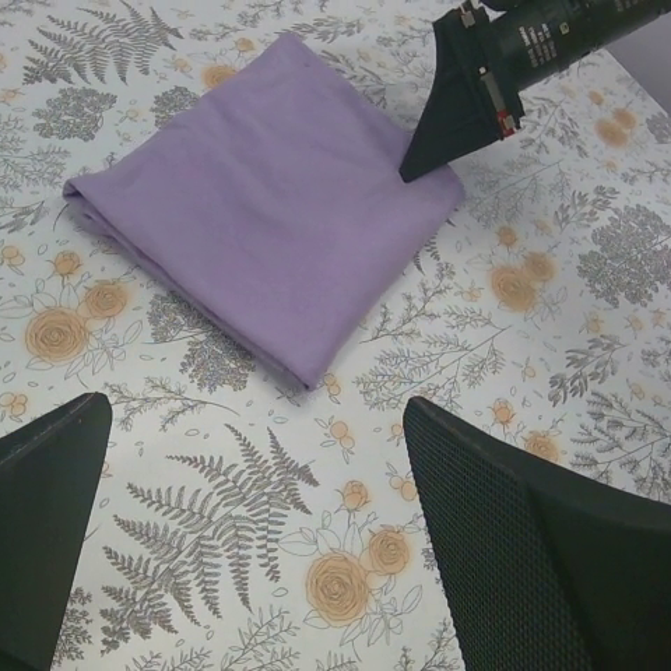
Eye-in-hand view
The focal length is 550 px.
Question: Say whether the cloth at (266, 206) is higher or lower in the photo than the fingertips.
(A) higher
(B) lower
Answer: A

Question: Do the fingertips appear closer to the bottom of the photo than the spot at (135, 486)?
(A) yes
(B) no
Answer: B

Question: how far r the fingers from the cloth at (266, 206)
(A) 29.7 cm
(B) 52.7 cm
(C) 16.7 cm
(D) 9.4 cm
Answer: A

